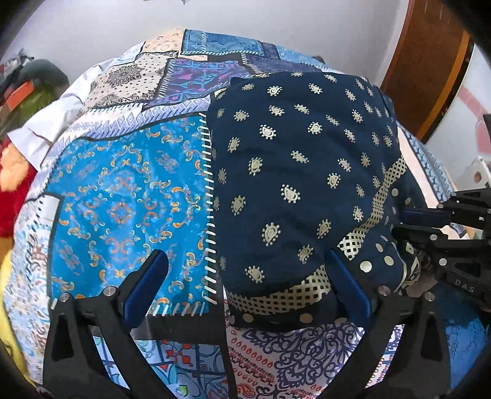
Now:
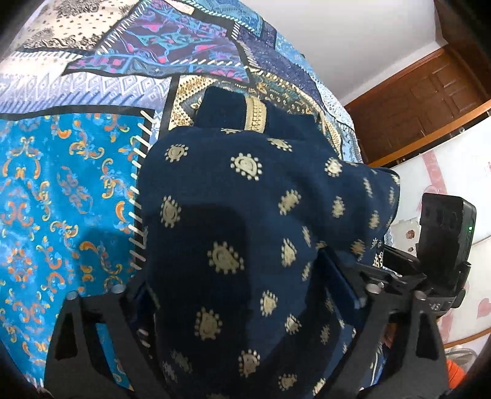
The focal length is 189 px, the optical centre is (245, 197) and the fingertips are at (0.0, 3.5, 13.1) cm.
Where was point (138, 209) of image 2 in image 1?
[209, 161]
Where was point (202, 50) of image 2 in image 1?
[223, 77]
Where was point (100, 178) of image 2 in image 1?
[183, 152]
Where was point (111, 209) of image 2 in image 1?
[192, 165]
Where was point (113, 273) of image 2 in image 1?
[194, 203]
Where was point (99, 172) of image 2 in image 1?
[182, 148]
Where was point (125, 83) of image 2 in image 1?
[185, 104]
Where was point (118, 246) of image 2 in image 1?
[197, 184]
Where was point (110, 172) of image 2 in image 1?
[189, 147]
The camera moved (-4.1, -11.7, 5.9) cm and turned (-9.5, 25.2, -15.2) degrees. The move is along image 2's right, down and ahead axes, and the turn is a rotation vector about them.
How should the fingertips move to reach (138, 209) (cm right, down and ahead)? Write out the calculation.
Match in image 1: (209, 161)
Lens distortion: large, but it mostly cancels out here
With the camera's turn undone = (209, 161) rotated by (9.5, -25.2, 15.2) degrees = (123, 92)
Parallax in y = 92 − 209 = -117 px
Pixels from centre = 92 − 197 = -105 px
Depth = (focal length × move down − pixels from centre × move ahead) / parallax = (189 × (-11.7) − (-105) × 5.9) / (-117) = (-2211.3 − (-619.5)) / (-117) = -1591.8 / (-117) = 13.6 cm
Right of the camera ≈ -8.7 cm
Down from the camera ≈ 1.0 cm
Offset = (right, down, depth) − fingertips = (-8.7, 1.0, 13.6) − (0.0, 3.5, 13.1) = (-8.7, -2.5, 0.5) cm
Between the fingers? no
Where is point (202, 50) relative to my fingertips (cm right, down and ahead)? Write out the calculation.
Match in image 1: (223, 77)
Lens distortion: large, but it mostly cancels out here
With the camera's turn undone = (223, 77) rotated by (9.5, -25.2, 15.2) degrees = (168, -8)
Parallax in y = -8 − 50 = -58 px
Pixels from centre = -8 − 197 = -205 px
Depth = (focal length × move down − pixels from centre × move ahead) / parallax = (189 × (-11.7) − (-205) × 5.9) / (-58) = (-2211.3 − (-1209.5)) / (-58) = -1001.8 / (-58) = 17.3 cm
Right of the camera ≈ -5.3 cm
Down from the camera ≈ -17.9 cm
Offset = (right, down, depth) − fingertips = (-5.3, -17.9, 17.3) − (0.0, 3.5, 13.1) = (-5.3, -21.4, 4.2) cm
Between the fingers? no
